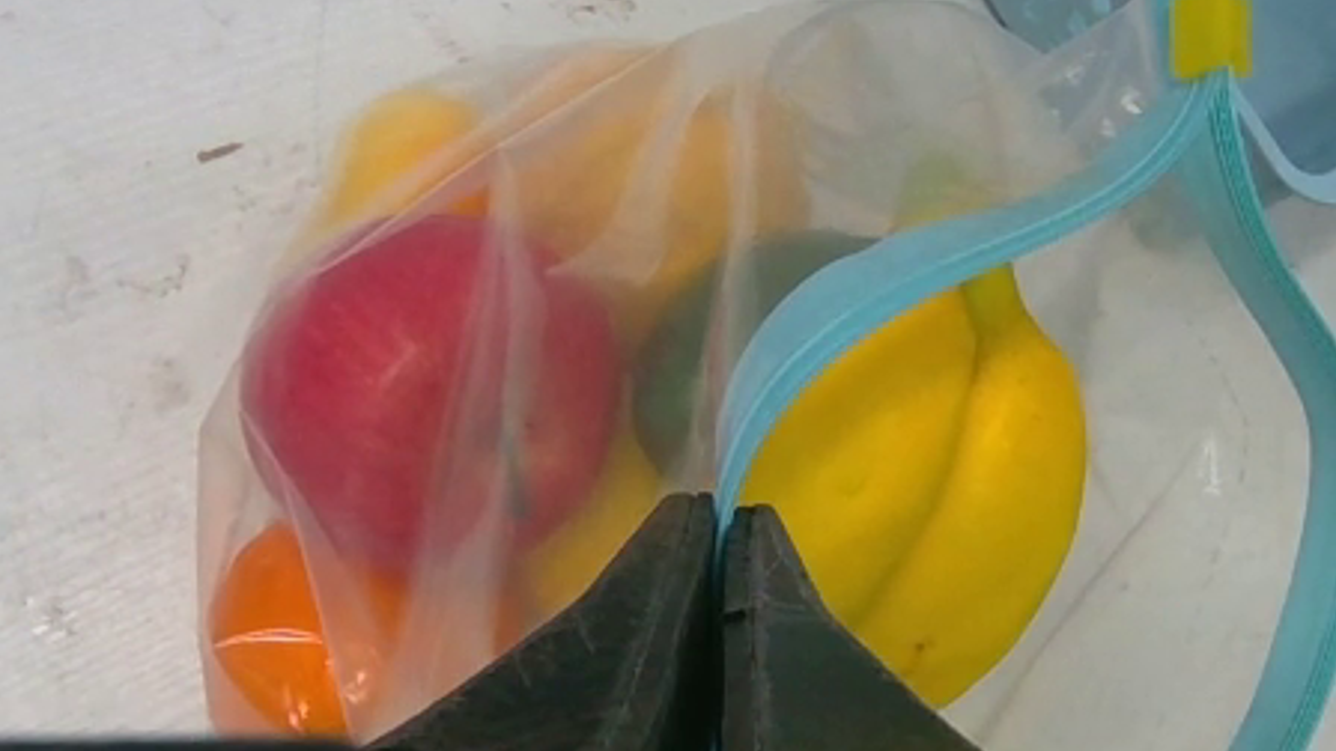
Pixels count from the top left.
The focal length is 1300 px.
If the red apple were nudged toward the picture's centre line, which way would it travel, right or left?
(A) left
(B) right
(B) right

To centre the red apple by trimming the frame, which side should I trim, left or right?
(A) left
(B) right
(B) right

